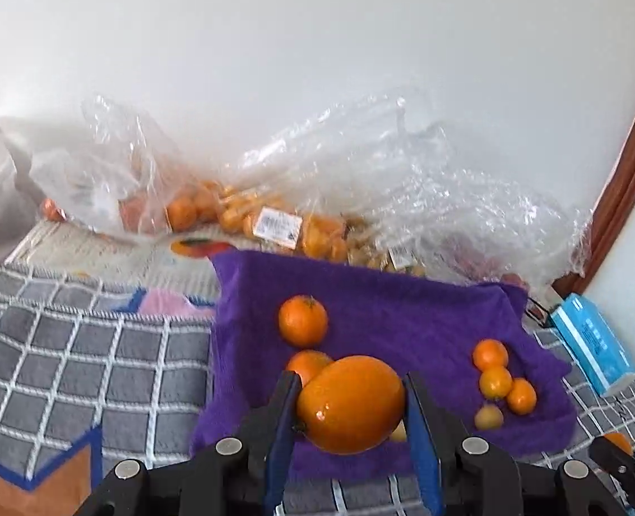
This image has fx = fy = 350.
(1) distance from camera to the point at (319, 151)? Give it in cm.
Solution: About 40.8 cm.
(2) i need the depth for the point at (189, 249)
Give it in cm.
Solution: About 36.7 cm.
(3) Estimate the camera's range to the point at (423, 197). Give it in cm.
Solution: About 41.8 cm.
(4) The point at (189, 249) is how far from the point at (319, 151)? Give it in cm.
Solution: About 19.1 cm.
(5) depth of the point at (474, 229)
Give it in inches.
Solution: About 15.9 in.
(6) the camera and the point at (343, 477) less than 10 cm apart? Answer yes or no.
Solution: No.
